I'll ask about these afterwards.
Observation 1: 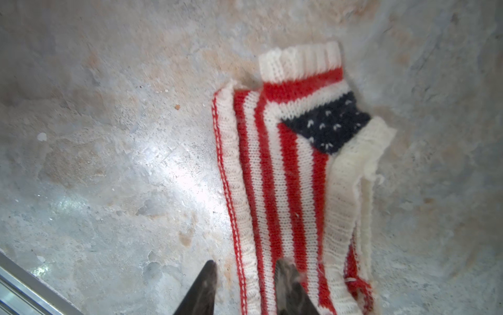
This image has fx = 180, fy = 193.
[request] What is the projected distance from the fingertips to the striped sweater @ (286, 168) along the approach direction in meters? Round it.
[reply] Estimated 0.04 meters.
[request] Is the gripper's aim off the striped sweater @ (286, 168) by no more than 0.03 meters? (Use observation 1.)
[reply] Nope.
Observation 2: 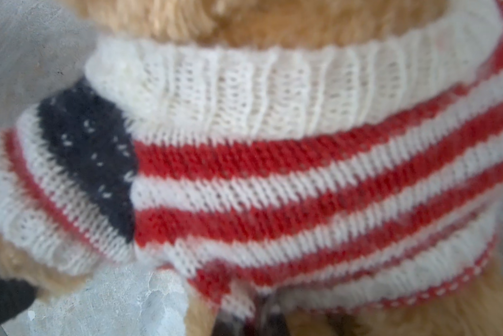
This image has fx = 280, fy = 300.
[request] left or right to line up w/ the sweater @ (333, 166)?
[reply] For the sweater @ (333, 166), it's right.
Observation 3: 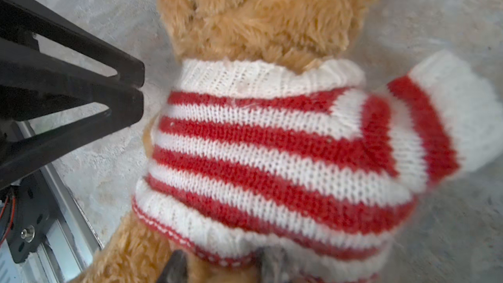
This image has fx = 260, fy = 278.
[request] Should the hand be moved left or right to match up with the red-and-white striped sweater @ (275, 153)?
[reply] Easy: right.
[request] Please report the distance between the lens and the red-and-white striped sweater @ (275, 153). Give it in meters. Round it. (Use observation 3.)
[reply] Depth: 0.09 meters.
